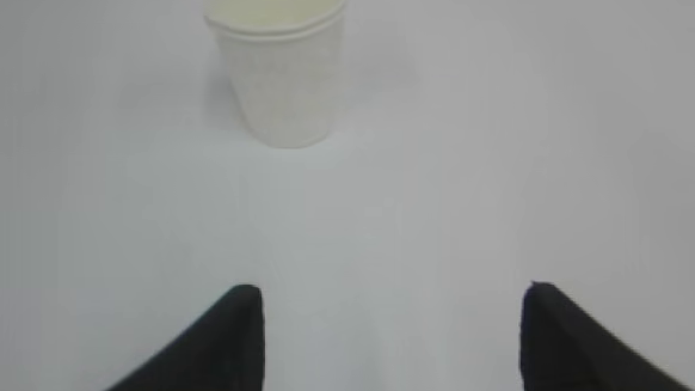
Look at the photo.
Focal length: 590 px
**Question:** Give the sideways, vertical and forward/back distances from the fingertips to the paper cup at pixel (x=277, y=54). In m, please. A rough figure will do.
**Answer:** It needs 0.06 metres left, 0.03 metres up and 0.19 metres forward.

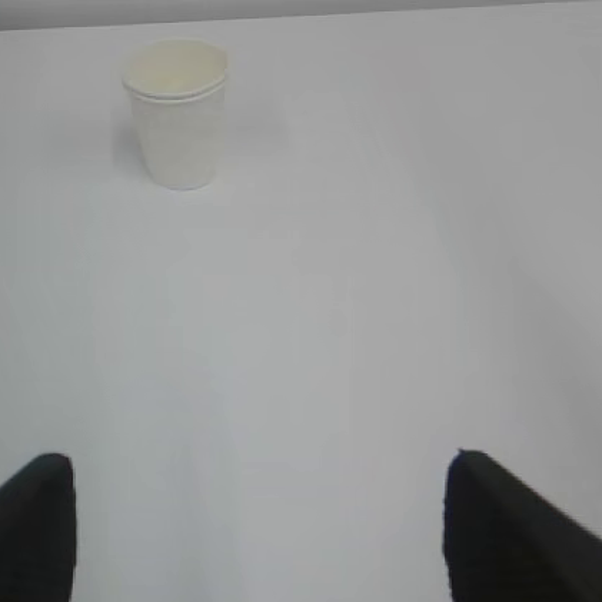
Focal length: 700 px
**Question:** Give the sideways, vertical and forward/back distances from the fingertips to the cup. In m, please. A rough figure will do.
**Answer:** It needs 0.05 metres left, 0.03 metres up and 0.39 metres forward.

